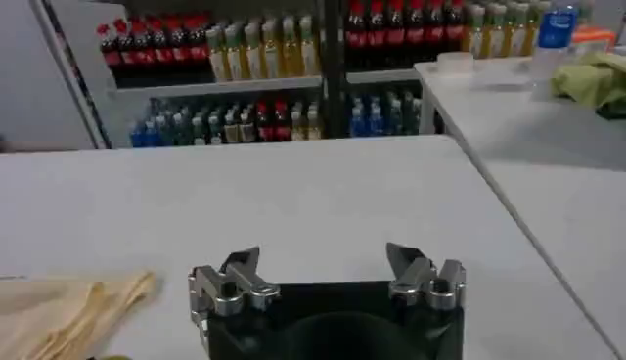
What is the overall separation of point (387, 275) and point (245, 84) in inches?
44.58

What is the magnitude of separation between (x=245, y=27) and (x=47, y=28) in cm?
137.5

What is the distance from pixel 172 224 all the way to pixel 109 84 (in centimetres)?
126.1

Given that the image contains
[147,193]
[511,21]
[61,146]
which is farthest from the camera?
[61,146]

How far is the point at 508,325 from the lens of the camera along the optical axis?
26.3 centimetres

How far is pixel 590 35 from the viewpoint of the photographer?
824 mm

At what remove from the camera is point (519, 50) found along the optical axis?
119.2cm

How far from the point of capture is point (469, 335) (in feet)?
0.847

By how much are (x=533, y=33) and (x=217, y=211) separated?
1314 mm

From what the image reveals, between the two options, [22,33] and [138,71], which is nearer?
[138,71]

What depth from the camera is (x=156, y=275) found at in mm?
338

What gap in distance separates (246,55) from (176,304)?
1.161 meters

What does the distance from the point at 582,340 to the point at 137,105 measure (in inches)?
67.51

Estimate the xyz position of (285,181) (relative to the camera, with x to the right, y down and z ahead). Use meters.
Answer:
(-0.047, -0.007, 0.483)

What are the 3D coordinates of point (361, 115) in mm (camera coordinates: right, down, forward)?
(185, -292, 1342)

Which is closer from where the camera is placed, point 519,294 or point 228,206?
point 519,294

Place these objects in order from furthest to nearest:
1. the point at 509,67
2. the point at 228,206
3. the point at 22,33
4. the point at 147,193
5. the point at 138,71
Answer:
the point at 22,33 → the point at 138,71 → the point at 509,67 → the point at 147,193 → the point at 228,206

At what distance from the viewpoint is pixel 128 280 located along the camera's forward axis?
334 millimetres

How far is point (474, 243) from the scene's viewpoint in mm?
346

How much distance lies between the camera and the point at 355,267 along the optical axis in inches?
12.97

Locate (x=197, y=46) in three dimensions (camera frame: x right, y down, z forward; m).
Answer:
(-0.468, -0.547, 1.259)

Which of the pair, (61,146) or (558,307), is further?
(61,146)

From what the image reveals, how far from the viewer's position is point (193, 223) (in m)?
0.410
